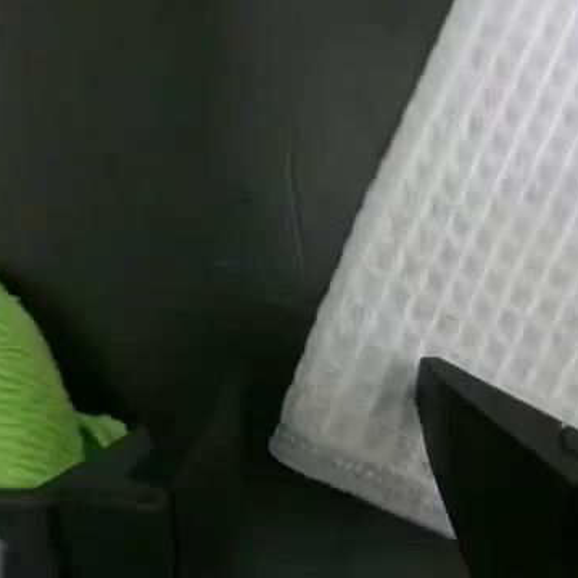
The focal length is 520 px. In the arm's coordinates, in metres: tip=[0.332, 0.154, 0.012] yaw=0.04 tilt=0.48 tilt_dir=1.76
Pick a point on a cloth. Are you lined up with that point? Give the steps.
Cloth: at (565, 261)
Going straight down, the gripper lands at: (329, 376)
Error right in the image ≈ 0.054 m
Error up in the image ≈ 0.026 m
Image right, in the arm's axes = (cos(yaw), sin(yaw)) = (cos(0.04), sin(0.04)) = (0.999, 0.040)
Image up, in the arm's axes = (-sin(yaw), cos(yaw)) = (-0.040, 0.999)
Move = error right · image right + error up · image up = 0.054 · (0.999, 0.040) + 0.026 · (-0.040, 0.999) = (0.053, 0.028) m
Target = tip + move = (0.332, 0.154) + (0.053, 0.028) = (0.385, 0.182) m
Distance to move = √(0.053² + 0.028²) = 0.060 m
Lined up (within 0.02 m)? 0.060 ≥ 0.02, so no
